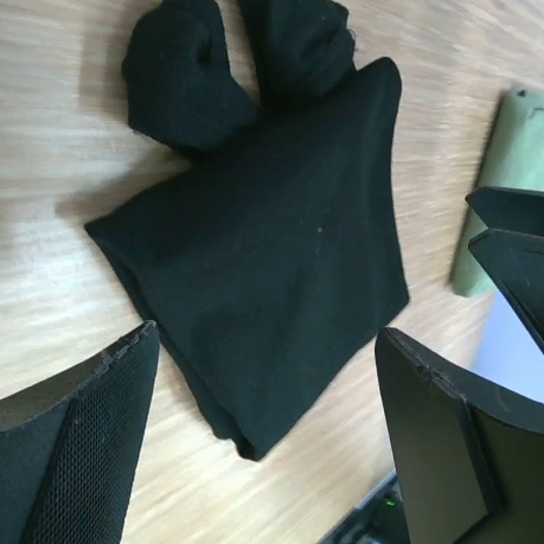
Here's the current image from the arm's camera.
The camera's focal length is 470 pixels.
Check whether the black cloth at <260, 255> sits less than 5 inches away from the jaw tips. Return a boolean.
True
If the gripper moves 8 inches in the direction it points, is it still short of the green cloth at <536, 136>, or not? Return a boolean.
True
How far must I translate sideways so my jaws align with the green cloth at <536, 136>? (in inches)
The sideways correction needed to align the end effector with the green cloth at <536, 136> is 10.1 inches right.
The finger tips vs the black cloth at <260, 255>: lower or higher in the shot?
The finger tips are lower in the shot.
